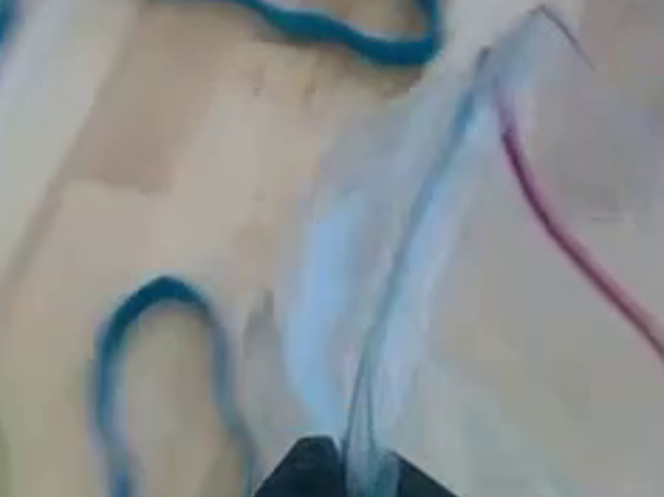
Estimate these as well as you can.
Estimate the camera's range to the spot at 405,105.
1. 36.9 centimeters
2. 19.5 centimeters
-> 1
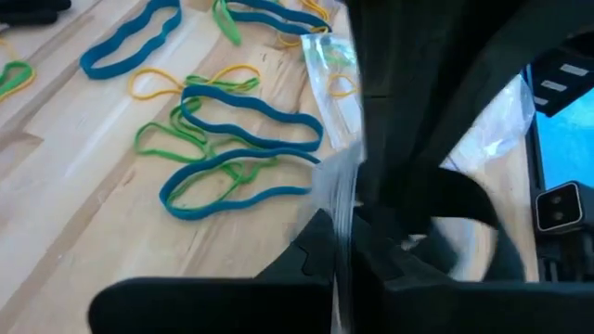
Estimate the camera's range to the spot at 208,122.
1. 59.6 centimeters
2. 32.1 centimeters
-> 2
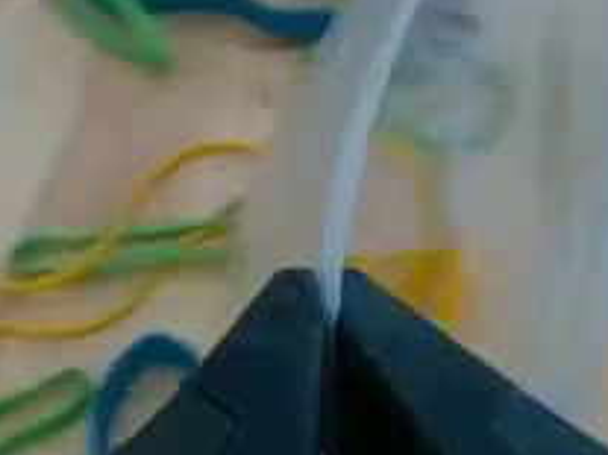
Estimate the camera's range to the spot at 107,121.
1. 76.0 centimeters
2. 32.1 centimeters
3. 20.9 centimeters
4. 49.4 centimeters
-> 2
